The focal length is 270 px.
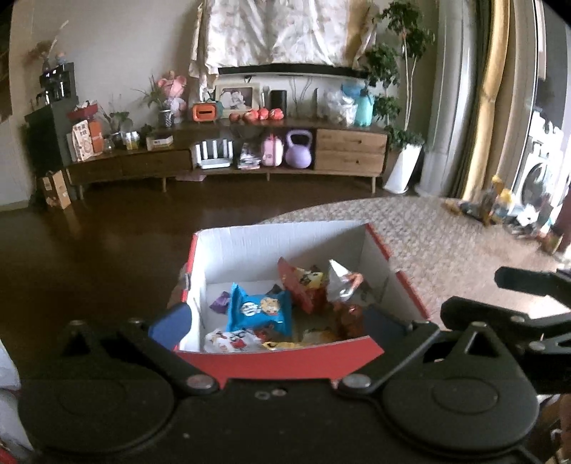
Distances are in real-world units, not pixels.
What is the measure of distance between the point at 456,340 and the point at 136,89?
2.353 metres

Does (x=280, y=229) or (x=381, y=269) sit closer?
(x=381, y=269)

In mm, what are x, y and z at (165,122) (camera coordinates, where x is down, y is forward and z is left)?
(-870, 1647, 822)

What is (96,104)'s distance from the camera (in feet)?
5.401

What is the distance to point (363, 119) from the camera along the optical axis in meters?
1.652

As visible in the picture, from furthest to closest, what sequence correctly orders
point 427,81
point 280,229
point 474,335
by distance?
point 427,81 > point 280,229 > point 474,335

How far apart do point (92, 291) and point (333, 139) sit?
1.689 meters

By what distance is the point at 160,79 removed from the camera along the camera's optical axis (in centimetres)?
161.2

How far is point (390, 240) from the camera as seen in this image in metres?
0.569

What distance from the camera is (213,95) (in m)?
1.732

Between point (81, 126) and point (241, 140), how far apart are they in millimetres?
1362

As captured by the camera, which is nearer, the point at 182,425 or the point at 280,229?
the point at 182,425

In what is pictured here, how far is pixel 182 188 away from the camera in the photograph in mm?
1906

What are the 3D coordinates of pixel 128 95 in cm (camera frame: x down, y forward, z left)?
(-120.2, 166.5, 123.4)

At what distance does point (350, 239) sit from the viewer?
43.8 cm

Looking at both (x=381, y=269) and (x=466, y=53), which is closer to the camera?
(x=381, y=269)

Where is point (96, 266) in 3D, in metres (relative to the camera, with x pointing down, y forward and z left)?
(0.129, 1.217, 1.015)

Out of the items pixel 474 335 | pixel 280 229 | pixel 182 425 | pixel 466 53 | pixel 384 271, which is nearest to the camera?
pixel 182 425

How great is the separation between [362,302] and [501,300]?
34.4cm

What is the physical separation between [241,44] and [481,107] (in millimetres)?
1730

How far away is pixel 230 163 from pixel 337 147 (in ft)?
2.490

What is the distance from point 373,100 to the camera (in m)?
1.642

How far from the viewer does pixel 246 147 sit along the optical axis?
1.810 meters
